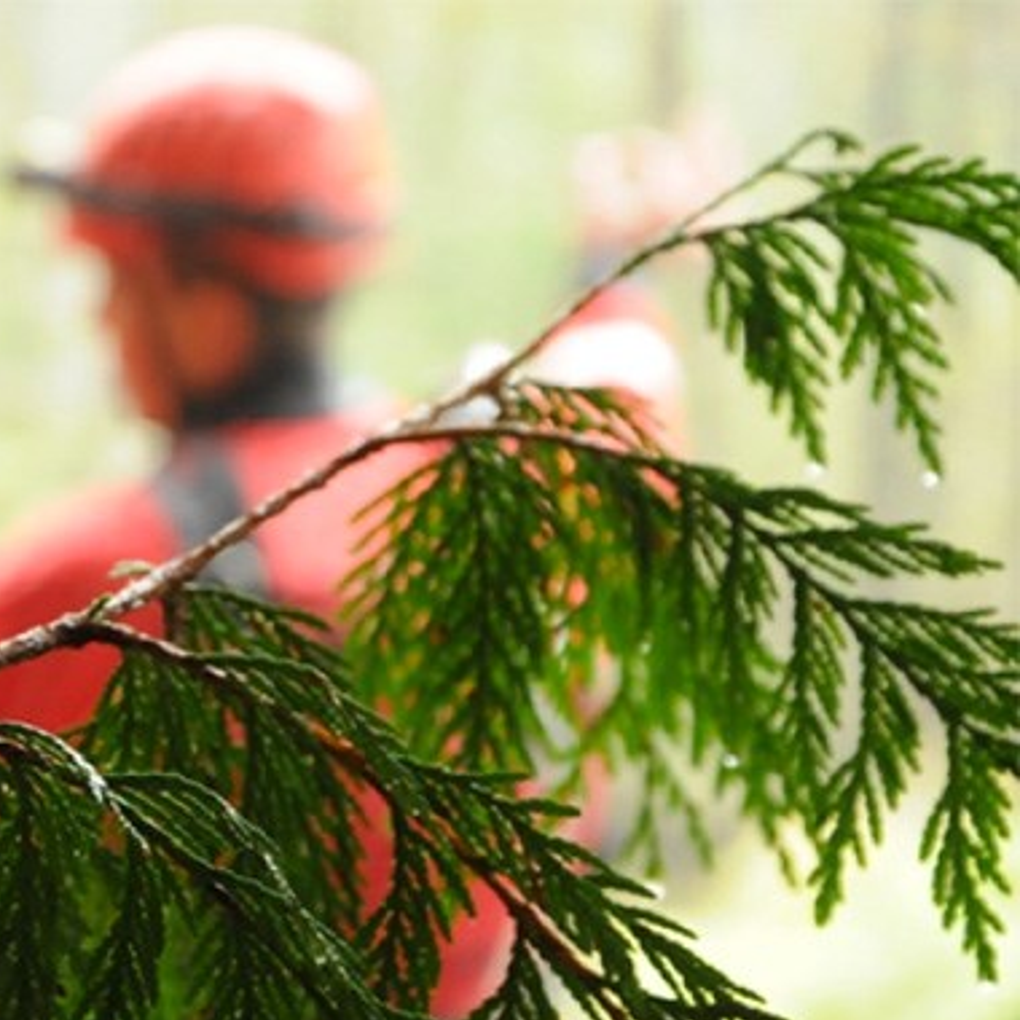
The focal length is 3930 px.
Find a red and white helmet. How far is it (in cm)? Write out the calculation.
Location: (234, 162)
Edges: (22, 170), (390, 175)
Size in pixels = √((390 - 22)² + (175 - 170)²) = 368 px
True size ≈ 29.0 cm
Depth = focal length · true size / size in pixels = 3930 · 29.0 / 368 = 309.7 cm
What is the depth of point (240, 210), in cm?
305.6
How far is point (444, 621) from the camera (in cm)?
165.8
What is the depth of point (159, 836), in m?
1.429
